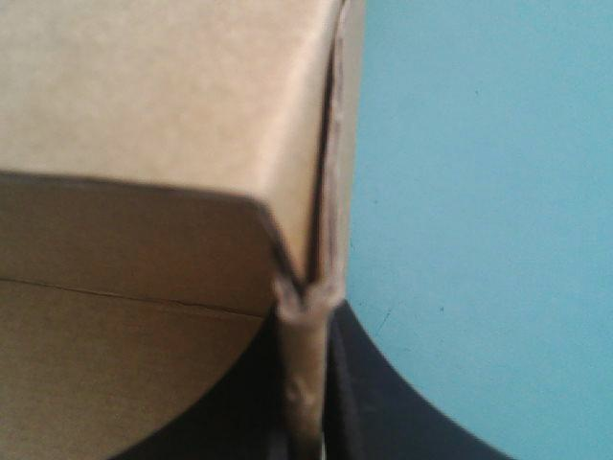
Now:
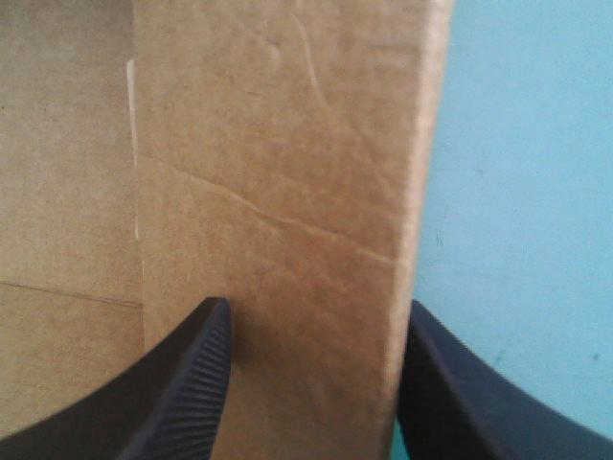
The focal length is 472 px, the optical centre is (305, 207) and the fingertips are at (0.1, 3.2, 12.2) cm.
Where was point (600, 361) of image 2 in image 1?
[444, 312]
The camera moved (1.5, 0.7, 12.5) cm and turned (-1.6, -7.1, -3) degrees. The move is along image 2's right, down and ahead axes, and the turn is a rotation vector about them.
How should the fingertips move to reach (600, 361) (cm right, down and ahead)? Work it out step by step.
Match in image 1: (444, 312)
Lens distortion: small
Corrected for the turn = (444, 312) rotated by (1.6, 7.1, 3) degrees = (504, 312)
Shift in x = 504 − 600 = -96 px
Pixels from centre = 504 − 305 = 199 px
Depth = (focal length × move right − pixels from centre × move ahead) / shift = (472 × 1.5 − 199 × 12.5) / (-96) = (708 − 2487.5) / (-96) = -1779.5 / (-96) = 18.5 cm
Right of the camera ≈ 11.4 cm
Down from the camera ≈ 6.0 cm
Offset = (right, down, depth) − fingertips = (11.4, 6.0, 18.5) − (0.1, 3.2, 12.2) = (11.3, 2.8, 6.3) cm
Between the fingers? no
